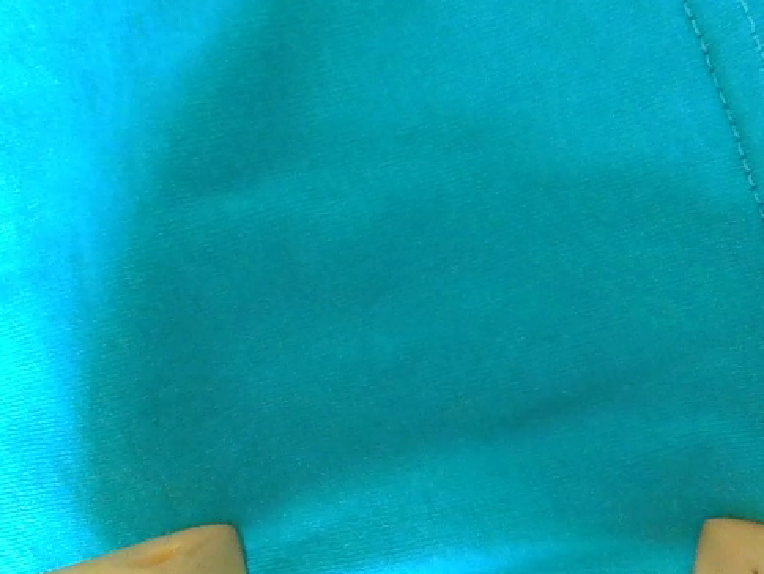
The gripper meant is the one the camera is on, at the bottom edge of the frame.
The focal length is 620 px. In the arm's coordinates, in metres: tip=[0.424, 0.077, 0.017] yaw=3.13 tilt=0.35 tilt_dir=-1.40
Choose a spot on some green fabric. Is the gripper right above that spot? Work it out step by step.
Green fabric: pixel (463, 268)
Spot straight below the gripper: (470, 551)
Offset right in the picture ≈ 0.000 m
Offset up in the picture ≈ 0.042 m
Picture right, in the arm's axes = (cos(yaw), sin(yaw)) = (cos(3.13), sin(3.13)) = (-1.000, 0.012)
Picture up, in the arm's axes = (-sin(yaw), cos(yaw)) = (-0.012, -1.000)
Move = offset right × picture right + offset up × picture up = 0.000 × (-1.000, 0.012) + 0.042 × (-0.012, -1.000) = (-0.001, -0.042) m
Goal = tip + move = (0.424, 0.077) + (-0.001, -0.042) = (0.423, 0.035) m
Length of the move = √((-0.001)² + (-0.042)²) = 0.042 m
Lined up (within 0.02 m)? 0.042 ≥ 0.02, so no
